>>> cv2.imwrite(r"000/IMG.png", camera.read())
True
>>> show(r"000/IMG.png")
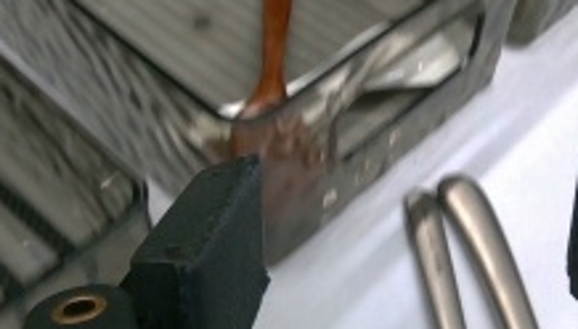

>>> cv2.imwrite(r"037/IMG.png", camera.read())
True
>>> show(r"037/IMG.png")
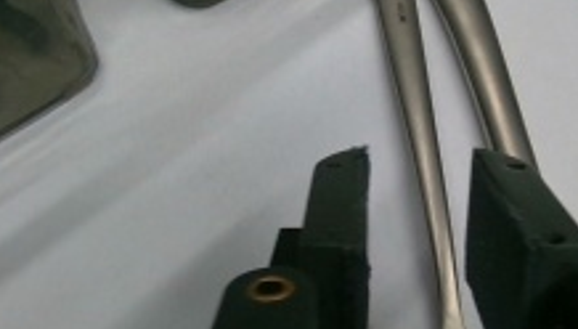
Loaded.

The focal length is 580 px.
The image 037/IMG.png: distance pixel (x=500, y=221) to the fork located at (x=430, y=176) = 65 mm
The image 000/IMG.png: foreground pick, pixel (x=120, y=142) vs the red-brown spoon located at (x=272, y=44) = Pixel (x=120, y=142)
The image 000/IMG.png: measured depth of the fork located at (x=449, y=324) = 186 mm
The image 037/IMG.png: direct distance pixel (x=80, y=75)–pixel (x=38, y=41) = 18 mm
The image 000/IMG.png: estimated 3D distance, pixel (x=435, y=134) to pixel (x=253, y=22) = 115 mm
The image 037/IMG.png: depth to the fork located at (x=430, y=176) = 145 mm
